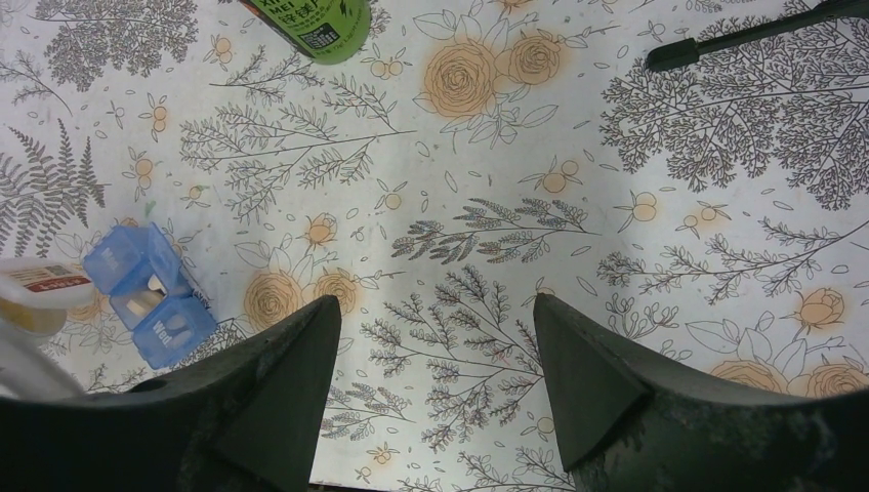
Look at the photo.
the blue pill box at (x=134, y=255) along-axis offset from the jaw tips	8.6 cm
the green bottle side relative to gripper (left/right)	left
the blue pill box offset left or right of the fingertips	left 18.3 cm
